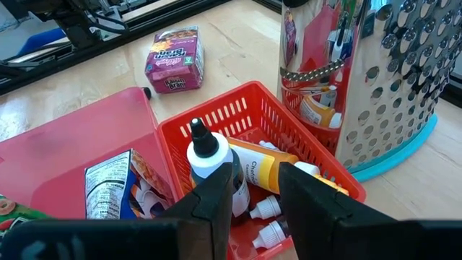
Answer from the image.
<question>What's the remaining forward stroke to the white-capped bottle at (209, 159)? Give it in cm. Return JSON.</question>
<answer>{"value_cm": 2.4}</answer>
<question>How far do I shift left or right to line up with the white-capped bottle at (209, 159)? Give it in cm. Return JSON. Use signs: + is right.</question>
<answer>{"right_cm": -2.3}</answer>
